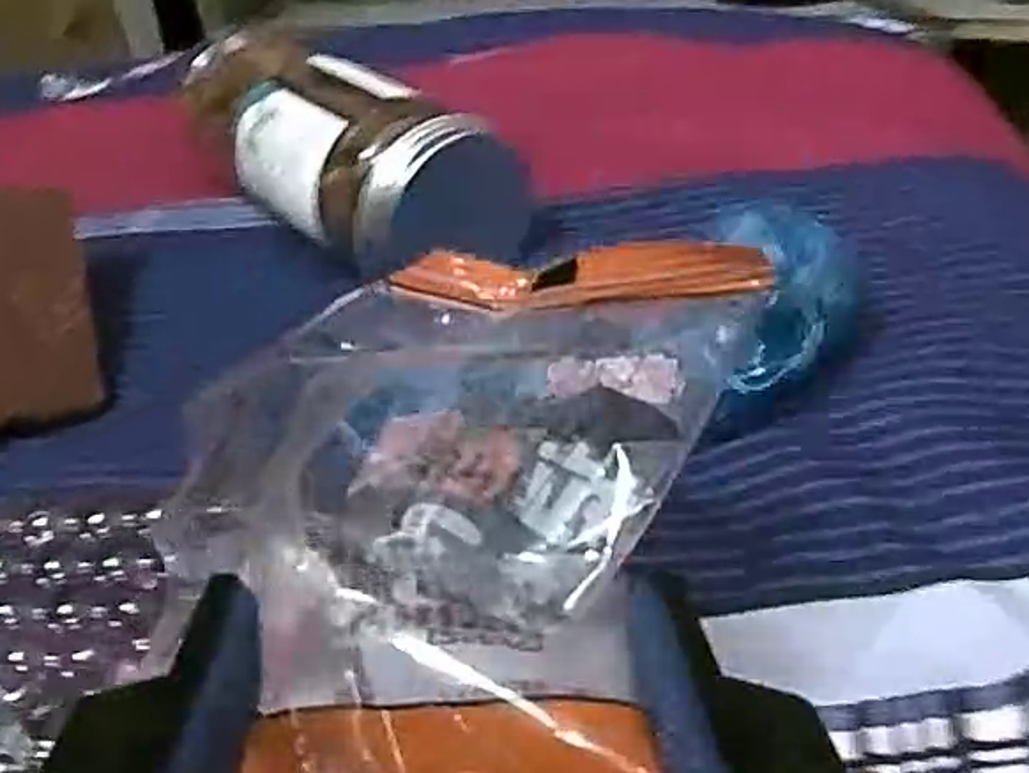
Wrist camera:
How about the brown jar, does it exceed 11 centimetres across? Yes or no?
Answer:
no
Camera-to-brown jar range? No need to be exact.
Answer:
31 centimetres
